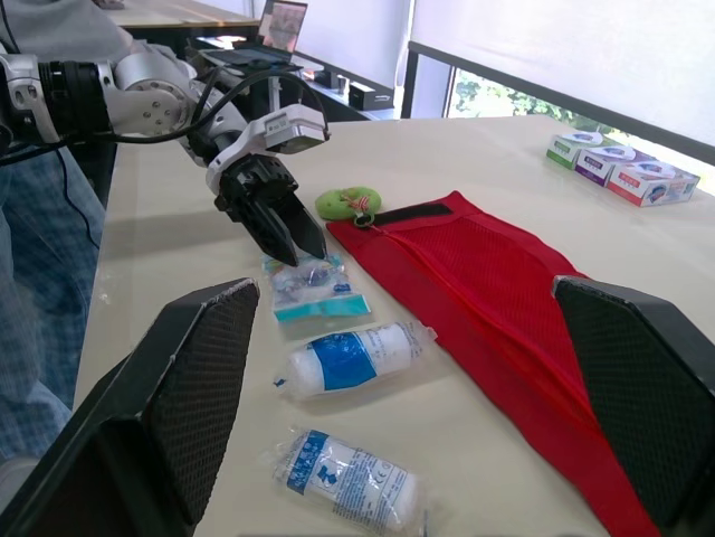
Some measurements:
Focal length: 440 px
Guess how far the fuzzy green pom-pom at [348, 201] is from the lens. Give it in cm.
47cm.
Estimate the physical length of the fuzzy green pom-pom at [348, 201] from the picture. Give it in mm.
75mm.
